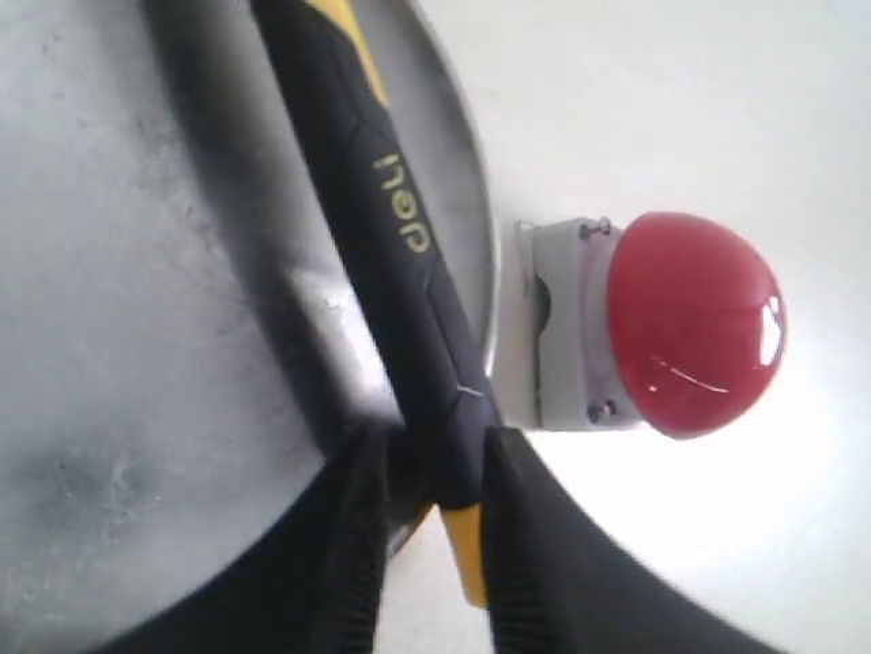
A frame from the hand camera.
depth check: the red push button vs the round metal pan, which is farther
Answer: red push button
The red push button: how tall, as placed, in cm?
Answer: 7.5
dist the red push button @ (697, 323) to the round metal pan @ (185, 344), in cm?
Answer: 17.0
